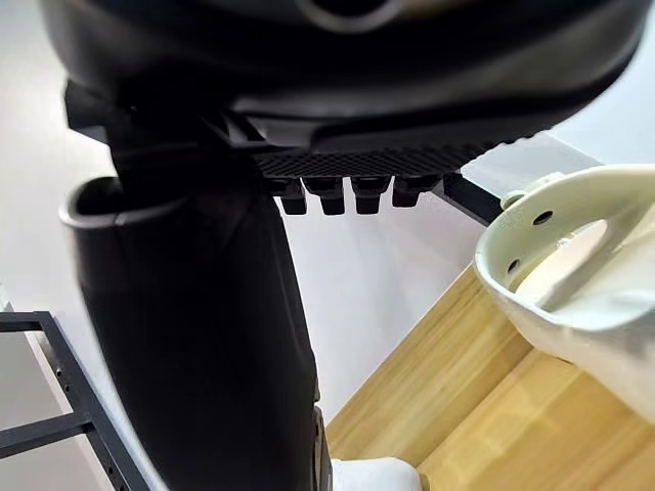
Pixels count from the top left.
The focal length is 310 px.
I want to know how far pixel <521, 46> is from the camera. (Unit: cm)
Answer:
4.1 cm.
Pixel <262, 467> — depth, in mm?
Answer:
61 mm.
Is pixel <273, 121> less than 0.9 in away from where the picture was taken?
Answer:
No.
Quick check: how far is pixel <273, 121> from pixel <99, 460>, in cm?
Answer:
53.4 cm.
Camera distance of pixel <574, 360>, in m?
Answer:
0.099 m.
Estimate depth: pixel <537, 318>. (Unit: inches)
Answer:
3.7 in.
